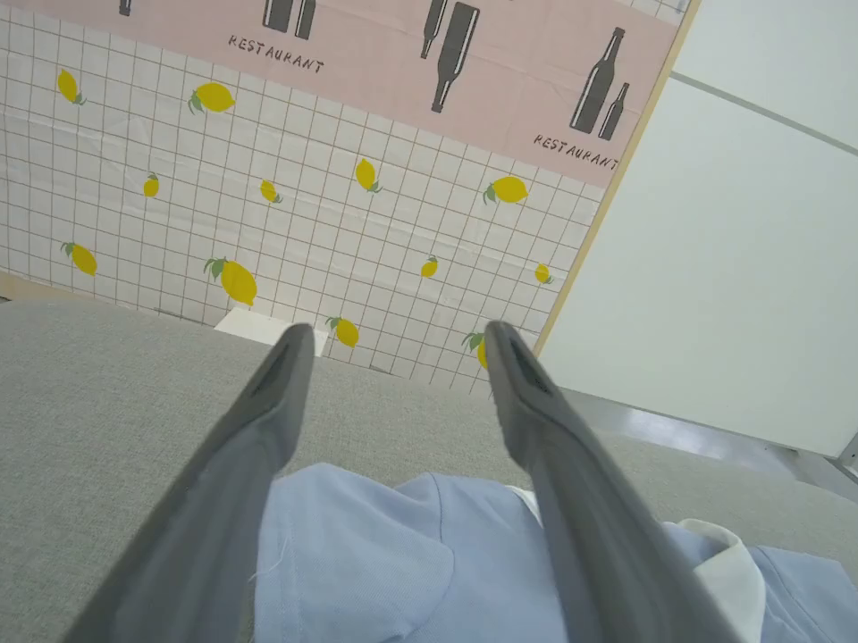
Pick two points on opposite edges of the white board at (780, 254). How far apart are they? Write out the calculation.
Physical span: about 79.2 cm
Opposite edges: (704, 424), (830, 145)
Apparent span = sqrt((830 - 704)^2 + (424 - 145)^2) = 306 px
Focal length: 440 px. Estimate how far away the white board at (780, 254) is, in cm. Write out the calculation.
Distance = focal length * physical span / apparent span = 440 * 79.2 / 306 = 113.9 cm
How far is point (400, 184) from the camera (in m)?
0.864
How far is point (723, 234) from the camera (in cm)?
106.2
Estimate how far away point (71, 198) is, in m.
0.903
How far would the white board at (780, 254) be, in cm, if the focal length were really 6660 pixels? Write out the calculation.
Distance = focal length * physical span / apparent span = 6660 * 79.2 / 306 = 1723.8 cm
